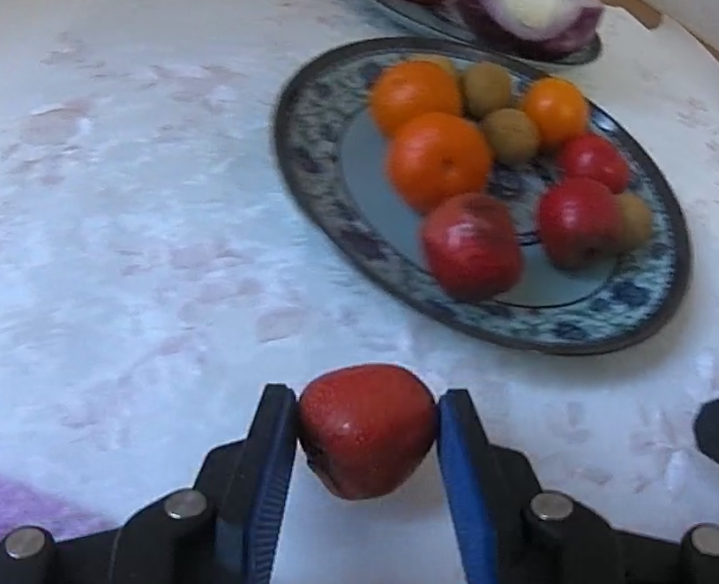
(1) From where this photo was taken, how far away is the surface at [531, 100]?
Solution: I'd say 21.5 centimetres.
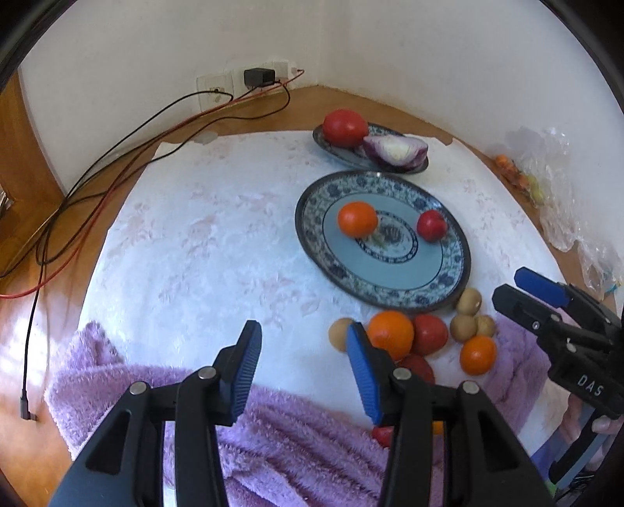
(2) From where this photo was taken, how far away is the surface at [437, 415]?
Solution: I'd say 6.1 centimetres.
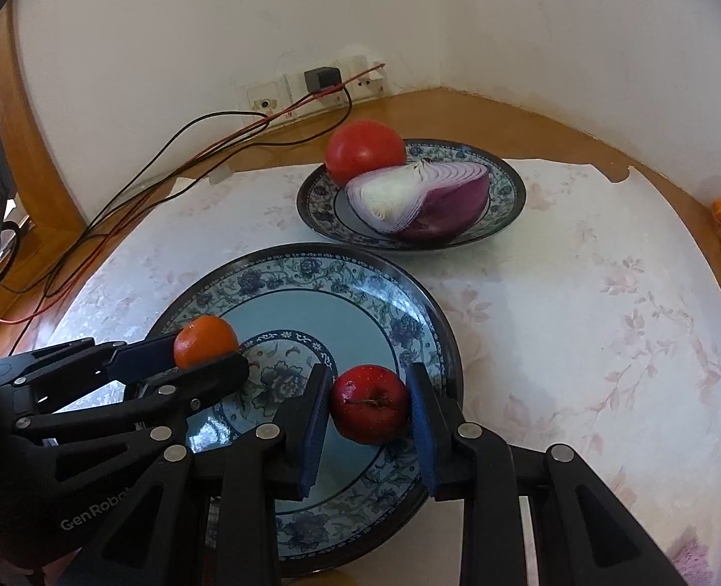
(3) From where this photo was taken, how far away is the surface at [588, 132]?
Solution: I'd say 33.1 centimetres.
